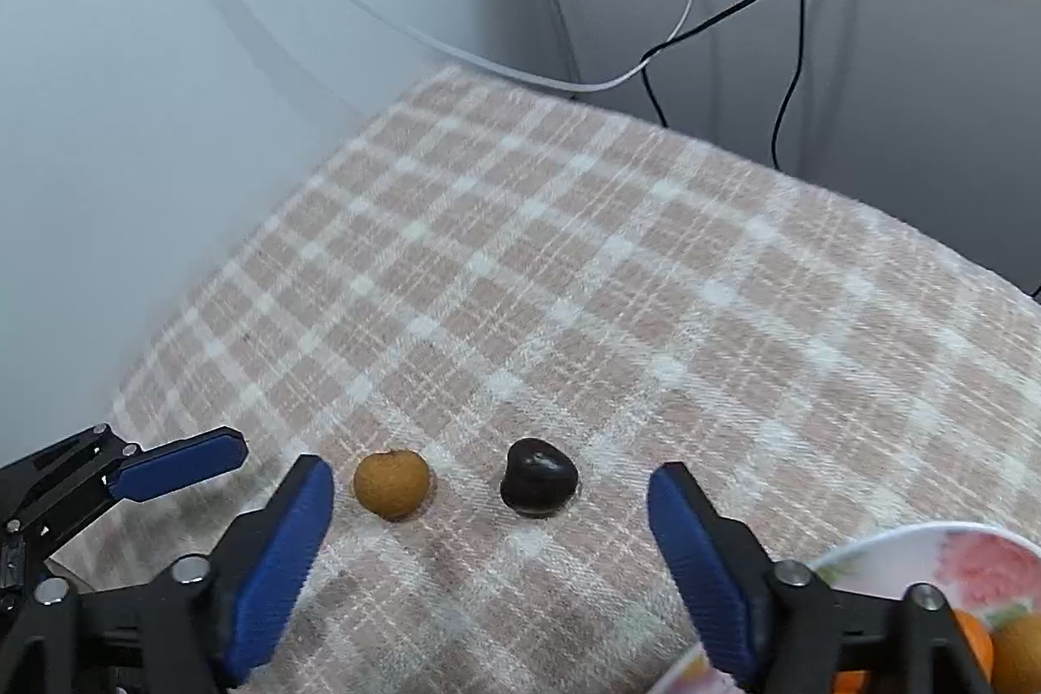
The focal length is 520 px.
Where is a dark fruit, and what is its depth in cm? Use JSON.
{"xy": [540, 482], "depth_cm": 15.8}
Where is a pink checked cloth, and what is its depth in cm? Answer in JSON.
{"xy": [503, 264], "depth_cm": 22.9}
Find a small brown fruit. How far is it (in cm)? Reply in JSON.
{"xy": [390, 485], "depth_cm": 17.1}
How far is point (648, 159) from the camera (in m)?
0.234
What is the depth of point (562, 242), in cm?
22.5
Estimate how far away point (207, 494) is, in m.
0.212
